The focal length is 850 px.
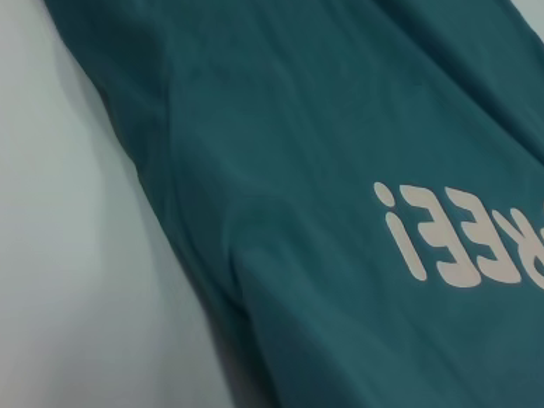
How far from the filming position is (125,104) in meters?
0.295

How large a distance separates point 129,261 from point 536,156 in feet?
1.065

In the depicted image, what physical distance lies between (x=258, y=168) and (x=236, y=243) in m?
0.047

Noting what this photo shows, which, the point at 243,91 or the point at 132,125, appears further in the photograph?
the point at 243,91

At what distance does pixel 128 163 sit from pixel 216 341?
6.7cm

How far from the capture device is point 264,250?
29.1 cm

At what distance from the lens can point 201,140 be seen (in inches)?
11.90

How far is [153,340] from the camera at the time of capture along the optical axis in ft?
0.827

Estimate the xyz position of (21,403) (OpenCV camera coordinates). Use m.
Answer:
(-0.062, 0.049, 0.213)

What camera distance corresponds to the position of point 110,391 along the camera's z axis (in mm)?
232

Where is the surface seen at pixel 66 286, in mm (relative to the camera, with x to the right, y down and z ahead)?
(-58, 23, 242)

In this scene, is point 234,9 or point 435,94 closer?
point 234,9

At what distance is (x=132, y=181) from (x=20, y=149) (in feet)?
0.134

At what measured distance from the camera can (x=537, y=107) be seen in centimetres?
55.7

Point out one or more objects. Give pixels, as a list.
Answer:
- shirt [355, 97]

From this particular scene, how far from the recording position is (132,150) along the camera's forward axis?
0.957ft

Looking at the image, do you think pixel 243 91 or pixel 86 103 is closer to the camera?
pixel 86 103

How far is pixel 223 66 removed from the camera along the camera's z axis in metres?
0.351
